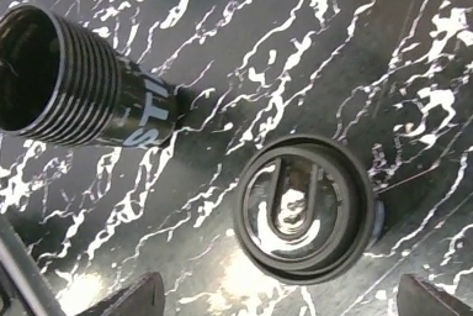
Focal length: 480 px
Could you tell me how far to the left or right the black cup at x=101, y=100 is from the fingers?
left 125 millimetres
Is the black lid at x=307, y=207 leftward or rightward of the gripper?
right
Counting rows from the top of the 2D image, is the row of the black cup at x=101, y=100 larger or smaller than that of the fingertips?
smaller
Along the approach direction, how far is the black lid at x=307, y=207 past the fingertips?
97 millimetres
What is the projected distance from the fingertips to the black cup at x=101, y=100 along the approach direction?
198 millimetres
